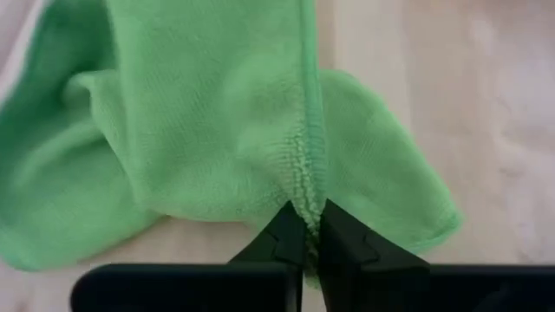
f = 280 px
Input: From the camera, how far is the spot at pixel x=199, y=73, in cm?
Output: around 12.8 cm
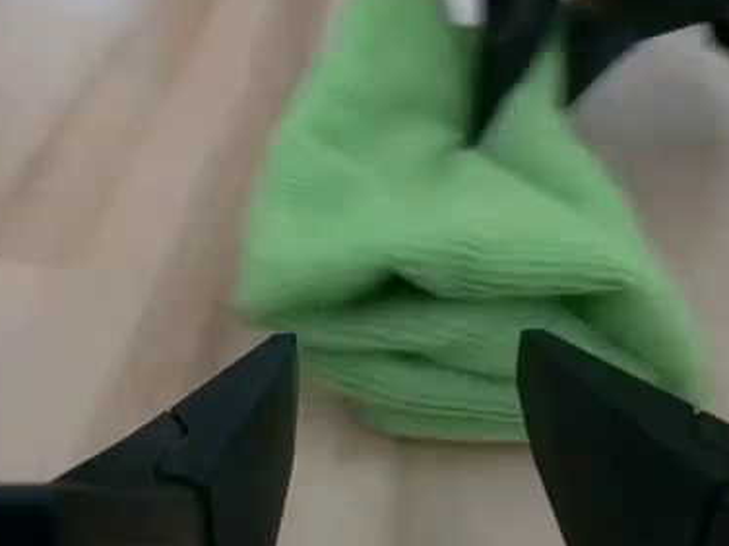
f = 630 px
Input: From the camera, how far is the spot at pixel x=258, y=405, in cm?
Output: around 7.6 cm
